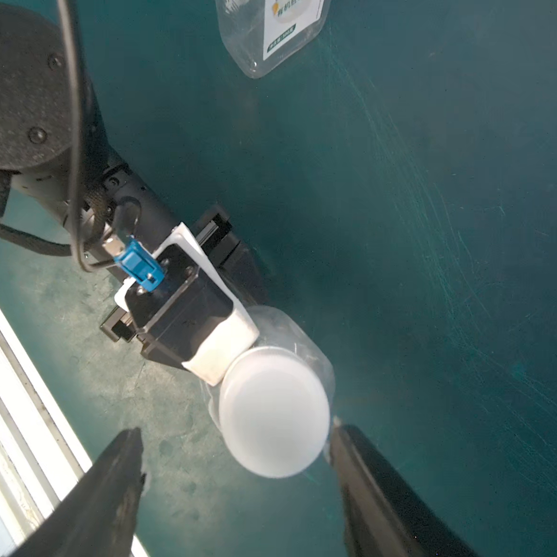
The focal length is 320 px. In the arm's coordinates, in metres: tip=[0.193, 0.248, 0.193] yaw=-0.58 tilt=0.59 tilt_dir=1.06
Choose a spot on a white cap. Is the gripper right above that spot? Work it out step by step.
White cap: pixel (273, 402)
Where the gripper would land: (236, 422)
Offset right in the picture ≈ 0.014 m
Offset up in the picture ≈ 0.007 m
Picture right, in the arm's axes = (cos(yaw), sin(yaw)) = (cos(-0.58), sin(-0.58)) = (0.836, -0.548)
Picture up, in the arm's axes = (-sin(yaw), cos(yaw)) = (0.548, 0.836)
Move = offset right × picture right + offset up × picture up = 0.014 × (0.836, -0.548) + 0.007 × (0.548, 0.836) = (0.016, -0.002) m
Target = tip + move = (0.193, 0.248) + (0.016, -0.002) = (0.209, 0.246) m
Distance to move = √(0.016² + (-0.002)²) = 0.016 m
Lined up (within 0.02 m)? 0.016 < 0.02, so yes
